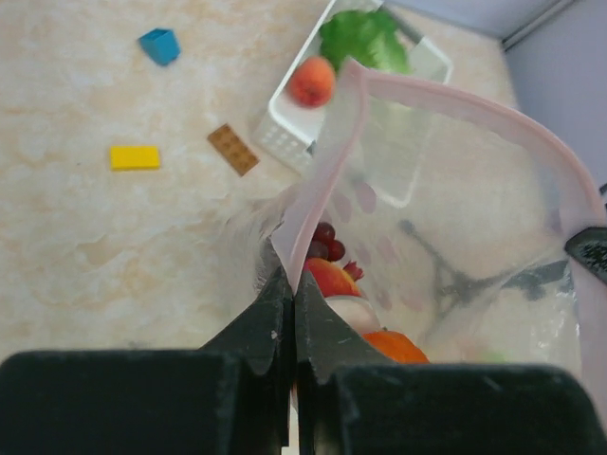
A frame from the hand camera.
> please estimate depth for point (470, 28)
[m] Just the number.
0.880
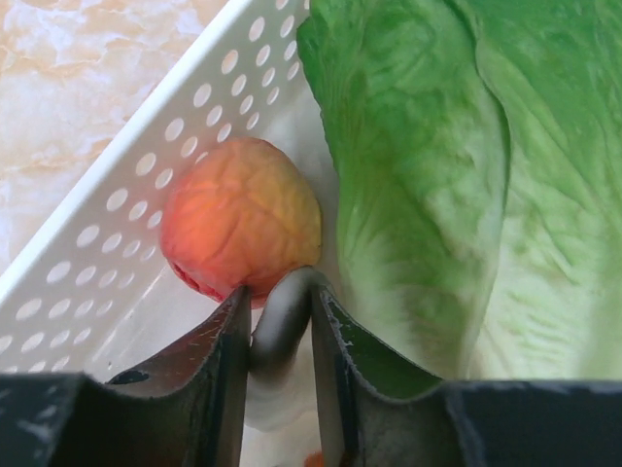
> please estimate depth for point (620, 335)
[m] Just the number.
0.114
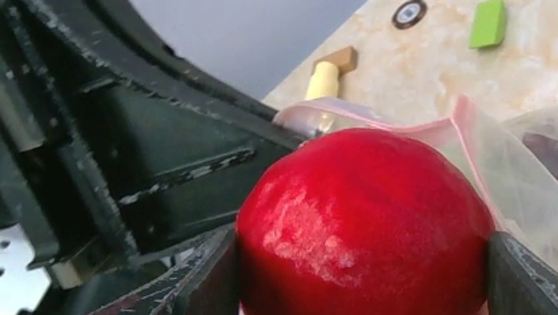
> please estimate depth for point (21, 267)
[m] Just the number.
0.429
